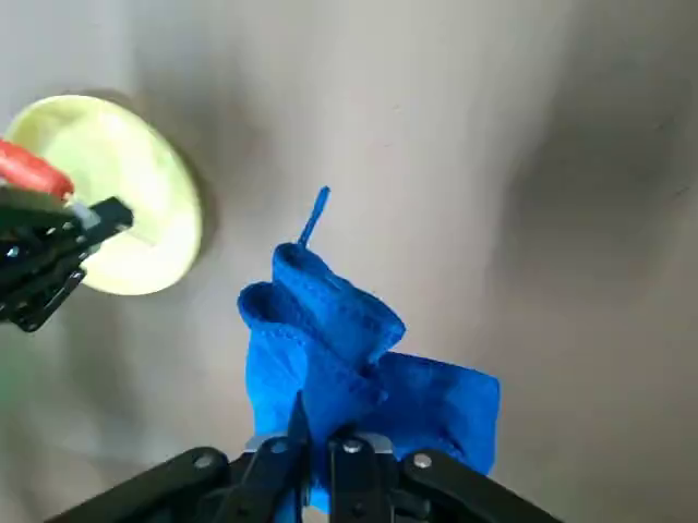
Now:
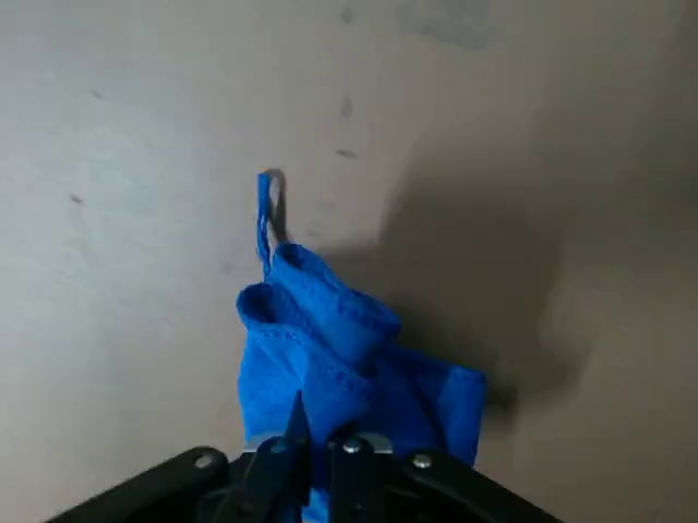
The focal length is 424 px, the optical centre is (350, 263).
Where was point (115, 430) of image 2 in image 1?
[479, 275]
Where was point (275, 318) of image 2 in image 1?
moved
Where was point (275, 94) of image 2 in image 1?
out of view
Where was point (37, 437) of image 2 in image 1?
[409, 282]
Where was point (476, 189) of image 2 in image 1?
out of view
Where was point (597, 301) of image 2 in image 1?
out of view
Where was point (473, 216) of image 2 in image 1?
out of view
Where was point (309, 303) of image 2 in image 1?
moved
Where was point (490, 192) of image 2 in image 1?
out of view
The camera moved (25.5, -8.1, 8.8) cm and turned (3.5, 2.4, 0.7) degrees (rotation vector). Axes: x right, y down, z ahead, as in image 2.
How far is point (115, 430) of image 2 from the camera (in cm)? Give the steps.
Same point in image 1: (479, 275)
Lens distortion: small
With the camera's turn undone = (479, 275) rotated by (-3.5, -2.4, -0.7) degrees = (461, 299)
Parallax in x = 461 − 115 = 346 px
Pixels from centre = 461 − 350 = 111 px
Depth = (focal length × move right − pixels from centre × move ahead) ÷ parallax = (424 × 25.5 − 111 × 8.8) ÷ 346 = (10812 − 976.8) ÷ 346 = 9835.2 ÷ 346 = 28.4 cm
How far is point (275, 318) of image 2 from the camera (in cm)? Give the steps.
Same point in image 1: it moved, so can't triangulate
Depth by eye ≈ 13.8 cm
